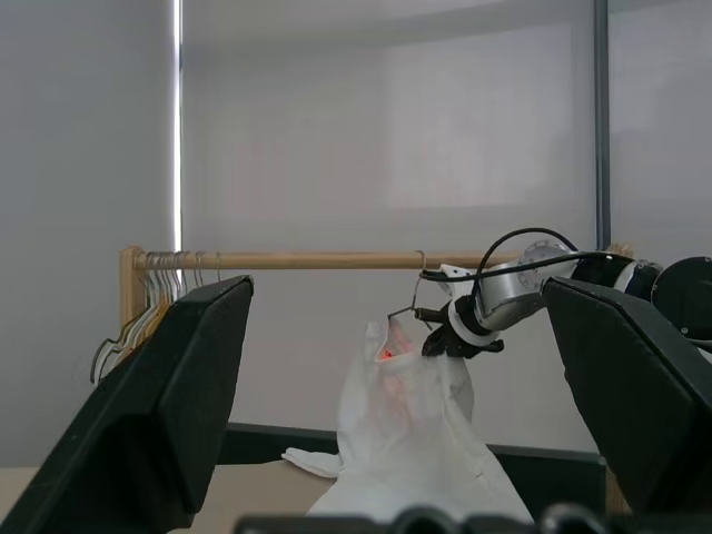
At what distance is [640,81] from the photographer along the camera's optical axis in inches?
38.08

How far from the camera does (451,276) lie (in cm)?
51.5

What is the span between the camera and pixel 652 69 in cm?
96.0

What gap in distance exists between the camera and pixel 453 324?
50.1cm

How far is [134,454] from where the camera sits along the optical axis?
63 millimetres

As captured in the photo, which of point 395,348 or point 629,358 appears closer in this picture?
point 629,358

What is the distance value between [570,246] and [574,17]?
0.851m

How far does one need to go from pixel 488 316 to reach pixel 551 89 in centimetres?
80.7

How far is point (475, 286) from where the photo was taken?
0.475 m

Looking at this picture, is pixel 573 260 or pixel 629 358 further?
pixel 573 260

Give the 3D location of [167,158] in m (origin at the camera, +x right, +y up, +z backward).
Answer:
(-0.557, 0.328, -1.288)

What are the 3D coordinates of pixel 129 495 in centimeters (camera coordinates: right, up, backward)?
(-3.3, -3.3, -6.3)

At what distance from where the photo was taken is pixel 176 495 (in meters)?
0.070

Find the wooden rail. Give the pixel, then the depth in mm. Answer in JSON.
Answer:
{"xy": [335, 261], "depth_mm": 737}

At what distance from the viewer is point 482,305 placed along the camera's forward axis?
46.5 cm

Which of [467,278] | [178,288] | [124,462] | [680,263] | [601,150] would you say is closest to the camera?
[124,462]

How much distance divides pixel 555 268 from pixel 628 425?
1.194ft

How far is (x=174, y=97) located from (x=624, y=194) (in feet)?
4.100
